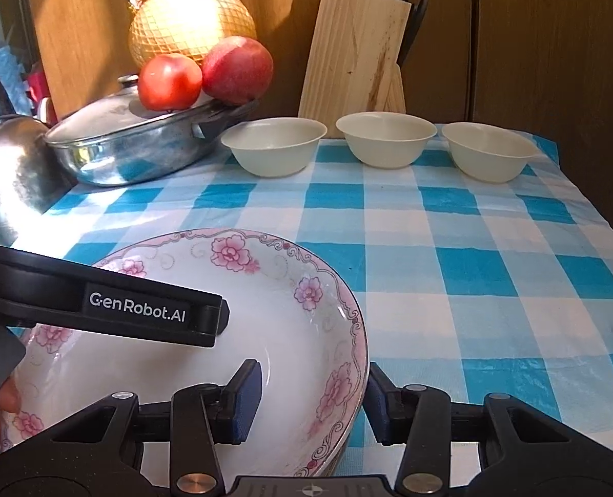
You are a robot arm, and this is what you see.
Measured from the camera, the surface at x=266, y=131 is 0.45 metres away.
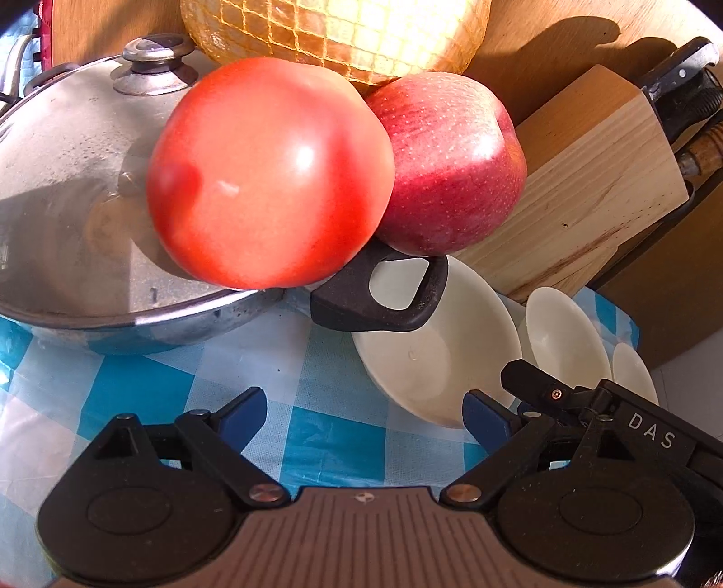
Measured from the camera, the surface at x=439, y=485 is 0.18 metres away.
